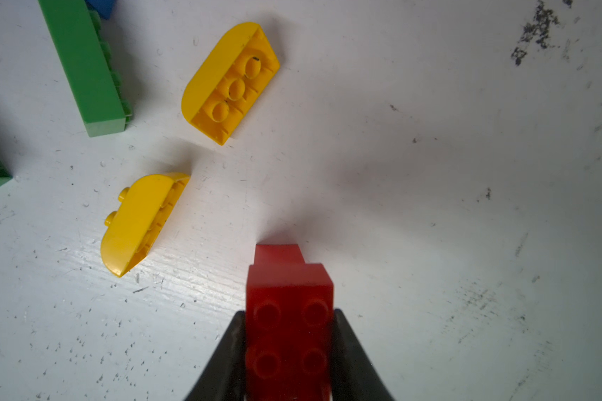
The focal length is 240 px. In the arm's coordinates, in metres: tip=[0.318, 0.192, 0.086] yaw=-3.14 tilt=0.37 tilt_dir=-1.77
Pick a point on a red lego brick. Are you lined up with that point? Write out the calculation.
Red lego brick: pixel (288, 288)
Spot straight below the gripper: (289, 322)
Error right in the picture ≈ -0.001 m
Error up in the picture ≈ 0.018 m
Picture right, in the arm's axes = (cos(yaw), sin(yaw)) = (cos(-3.14), sin(-3.14)) = (-1.000, -0.002)
Picture up, in the arm's axes = (-sin(yaw), cos(yaw)) = (0.002, -1.000)
Move = error right × picture right + error up × picture up = -0.001 × (-1.000, -0.002) + 0.018 × (0.002, -1.000) = (0.001, -0.018) m
Target = tip + move = (0.318, 0.192) + (0.001, -0.018) = (0.319, 0.174) m
Length of the move = √(0.001² + (-0.018)²) = 0.018 m
Lined up (within 0.02 m)? 0.018 < 0.02, so yes
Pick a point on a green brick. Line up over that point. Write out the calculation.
Green brick: pixel (84, 54)
Spot straight below the gripper: (289, 322)
Error right in the picture ≈ -0.107 m
Error up in the picture ≈ 0.112 m
Picture right, in the arm's axes = (cos(yaw), sin(yaw)) = (cos(-3.14), sin(-3.14)) = (-1.000, -0.002)
Picture up, in the arm's axes = (-sin(yaw), cos(yaw)) = (0.002, -1.000)
Move = error right × picture right + error up × picture up = -0.107 × (-1.000, -0.002) + 0.112 × (0.002, -1.000) = (0.107, -0.112) m
Target = tip + move = (0.318, 0.192) + (0.107, -0.112) = (0.425, 0.080) m
Length of the move = √(0.107² + (-0.112)²) = 0.155 m
Lined up before the move (within 0.02 m)? 0.155 ≥ 0.02, so no
